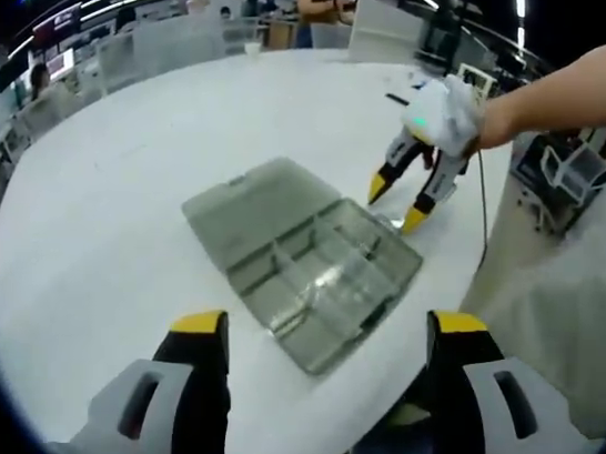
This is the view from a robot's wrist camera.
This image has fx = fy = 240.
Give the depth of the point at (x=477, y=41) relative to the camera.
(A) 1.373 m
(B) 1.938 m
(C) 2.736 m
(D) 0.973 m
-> (C) 2.736 m
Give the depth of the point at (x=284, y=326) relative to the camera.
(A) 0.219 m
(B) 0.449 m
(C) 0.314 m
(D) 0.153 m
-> (A) 0.219 m
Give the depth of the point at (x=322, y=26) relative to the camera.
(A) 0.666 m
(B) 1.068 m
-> (B) 1.068 m
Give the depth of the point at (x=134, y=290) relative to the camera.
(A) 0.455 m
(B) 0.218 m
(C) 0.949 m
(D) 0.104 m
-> (B) 0.218 m
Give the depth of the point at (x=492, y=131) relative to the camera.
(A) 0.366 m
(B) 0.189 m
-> (B) 0.189 m
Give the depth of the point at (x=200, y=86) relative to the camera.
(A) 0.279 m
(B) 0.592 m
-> (B) 0.592 m
